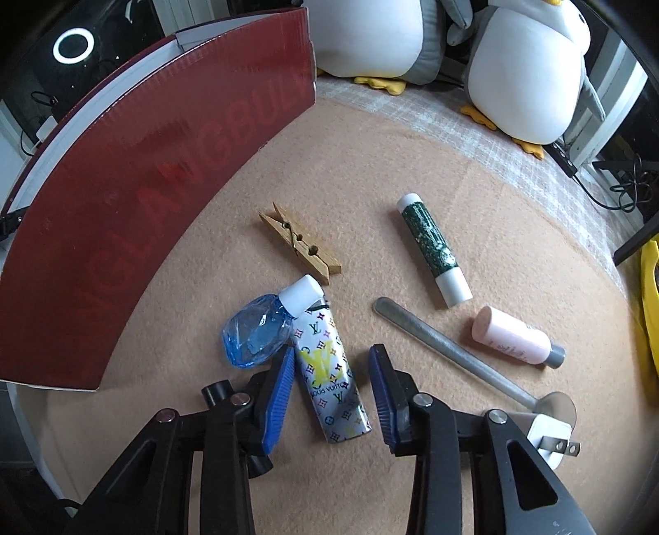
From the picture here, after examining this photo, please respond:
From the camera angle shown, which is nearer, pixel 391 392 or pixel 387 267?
pixel 391 392

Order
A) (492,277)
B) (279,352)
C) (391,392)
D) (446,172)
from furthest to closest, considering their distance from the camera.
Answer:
(446,172) > (492,277) > (279,352) > (391,392)

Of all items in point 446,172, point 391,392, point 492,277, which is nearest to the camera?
point 391,392

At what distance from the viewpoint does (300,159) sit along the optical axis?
16.9cm

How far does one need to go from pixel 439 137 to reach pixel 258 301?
20.0 cm

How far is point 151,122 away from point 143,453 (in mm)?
140

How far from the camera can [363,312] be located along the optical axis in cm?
13.3

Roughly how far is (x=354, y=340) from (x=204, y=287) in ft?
0.304

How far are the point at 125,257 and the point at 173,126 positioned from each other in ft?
0.259

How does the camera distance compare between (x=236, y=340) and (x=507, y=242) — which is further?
(x=507, y=242)

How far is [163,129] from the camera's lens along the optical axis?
9.3 centimetres

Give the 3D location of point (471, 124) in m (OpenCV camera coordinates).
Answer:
(0.144, -0.166, 0.192)

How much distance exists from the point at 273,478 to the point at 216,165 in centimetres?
19.4

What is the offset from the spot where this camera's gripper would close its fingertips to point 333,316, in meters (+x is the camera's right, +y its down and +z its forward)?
(0.000, -0.020, 0.003)

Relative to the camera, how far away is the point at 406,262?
14.1 centimetres

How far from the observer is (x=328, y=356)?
11.6 cm

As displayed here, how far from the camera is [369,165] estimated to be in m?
0.166

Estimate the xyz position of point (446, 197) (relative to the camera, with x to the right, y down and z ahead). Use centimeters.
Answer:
(8.0, -6.2, 15.7)

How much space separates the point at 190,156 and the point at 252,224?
0.061m

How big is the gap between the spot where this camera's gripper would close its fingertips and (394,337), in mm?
34

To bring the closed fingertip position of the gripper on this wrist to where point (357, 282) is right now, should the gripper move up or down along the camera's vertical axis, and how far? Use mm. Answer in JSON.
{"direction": "up", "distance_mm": 38}

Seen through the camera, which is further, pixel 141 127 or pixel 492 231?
pixel 492 231

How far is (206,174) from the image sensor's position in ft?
0.466

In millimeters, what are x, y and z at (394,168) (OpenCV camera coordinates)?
(46, -85, 165)

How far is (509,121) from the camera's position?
0.163m

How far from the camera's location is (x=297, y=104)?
0.581 ft

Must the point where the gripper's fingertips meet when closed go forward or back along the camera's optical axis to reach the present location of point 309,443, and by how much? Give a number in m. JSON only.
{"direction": "back", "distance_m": 0.018}
